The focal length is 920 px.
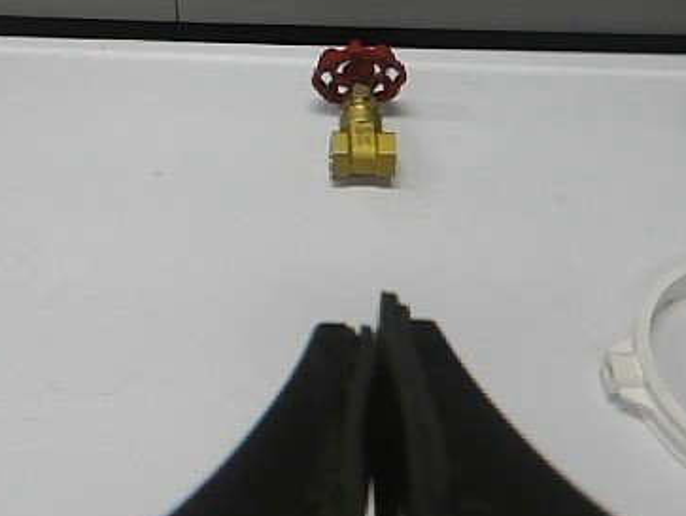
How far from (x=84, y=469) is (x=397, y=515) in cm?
30.0

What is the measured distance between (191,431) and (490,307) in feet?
0.484

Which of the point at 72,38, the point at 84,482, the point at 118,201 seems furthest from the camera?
the point at 72,38

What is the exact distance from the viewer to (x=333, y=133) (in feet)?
1.697

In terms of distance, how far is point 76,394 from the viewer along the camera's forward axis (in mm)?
396

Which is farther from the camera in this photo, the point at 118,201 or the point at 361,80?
the point at 361,80

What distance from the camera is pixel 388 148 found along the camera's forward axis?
0.475 m

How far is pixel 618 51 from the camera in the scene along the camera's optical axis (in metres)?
0.583

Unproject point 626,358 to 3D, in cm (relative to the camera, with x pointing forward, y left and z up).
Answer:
(40.5, -12.3, -4.3)

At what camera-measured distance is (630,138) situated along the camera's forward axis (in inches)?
20.68

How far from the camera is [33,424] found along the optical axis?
0.386 metres

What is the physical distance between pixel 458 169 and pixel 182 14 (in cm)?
20.3

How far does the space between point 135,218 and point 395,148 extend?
0.136 m

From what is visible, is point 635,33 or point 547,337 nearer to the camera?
point 547,337

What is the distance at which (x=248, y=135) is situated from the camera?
0.511 metres

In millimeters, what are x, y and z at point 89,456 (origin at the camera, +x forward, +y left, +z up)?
(378, 99, -77)

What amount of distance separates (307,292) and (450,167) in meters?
0.119

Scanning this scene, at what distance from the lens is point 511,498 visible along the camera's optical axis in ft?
0.260

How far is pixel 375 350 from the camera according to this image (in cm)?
12.6

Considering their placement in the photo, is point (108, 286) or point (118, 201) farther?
point (118, 201)

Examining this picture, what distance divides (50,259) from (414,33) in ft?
0.885

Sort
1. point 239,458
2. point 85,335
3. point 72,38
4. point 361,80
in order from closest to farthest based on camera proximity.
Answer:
point 239,458
point 85,335
point 361,80
point 72,38

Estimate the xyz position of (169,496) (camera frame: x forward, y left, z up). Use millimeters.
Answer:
(368, 66, -90)
